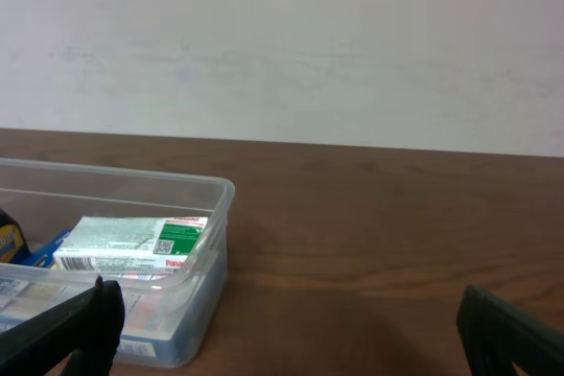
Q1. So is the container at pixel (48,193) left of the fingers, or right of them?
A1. left

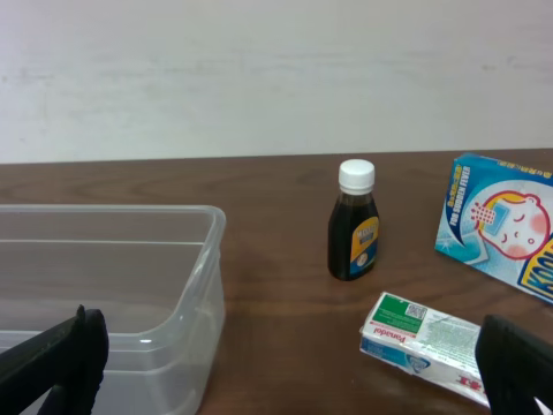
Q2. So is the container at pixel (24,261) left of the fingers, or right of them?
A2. left

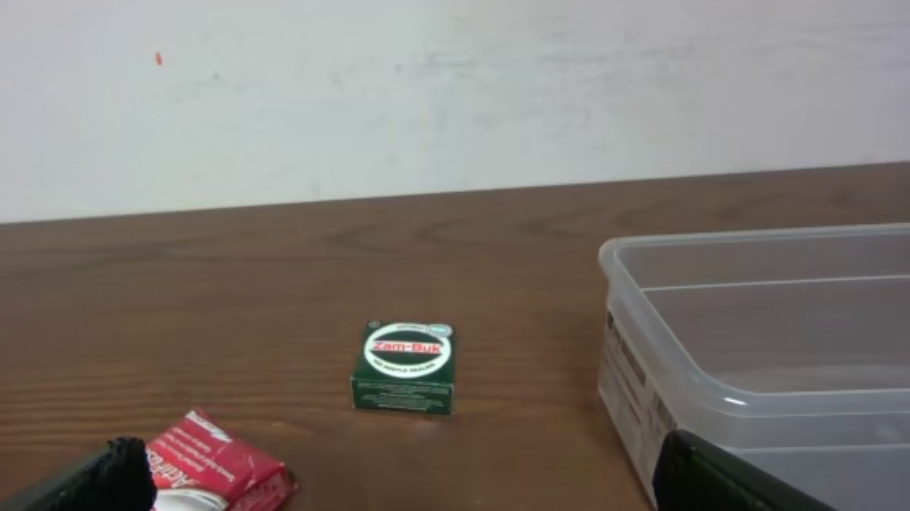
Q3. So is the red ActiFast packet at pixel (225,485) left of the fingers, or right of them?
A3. left

